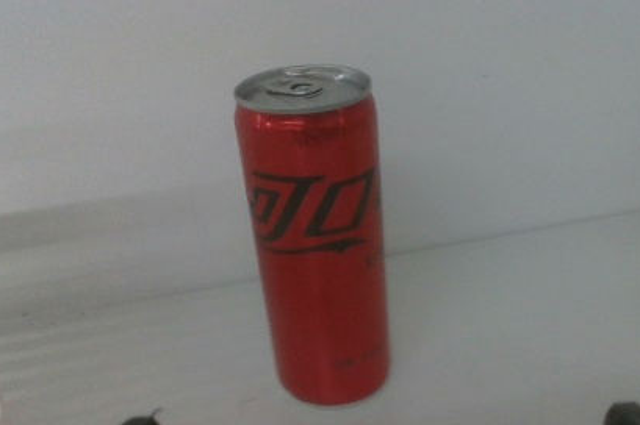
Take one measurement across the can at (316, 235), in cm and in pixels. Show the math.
Physical size ≈ 5.1 cm
Edge pixels: (255, 240), (382, 230)
Apparent size = √((382 − 255)² + (240 − 230)²) = 127 px
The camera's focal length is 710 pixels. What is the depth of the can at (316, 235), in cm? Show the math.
Depth = focal length × physical size / apparent size = 710 × 5.1 / 127 = 28.5 cm
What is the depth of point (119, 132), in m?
0.389
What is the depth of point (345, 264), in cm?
28.4
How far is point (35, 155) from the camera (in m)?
0.385
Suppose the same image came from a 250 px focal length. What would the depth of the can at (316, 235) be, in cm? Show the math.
Depth = focal length × physical size / apparent size = 250 × 5.1 / 127 = 10.0 cm
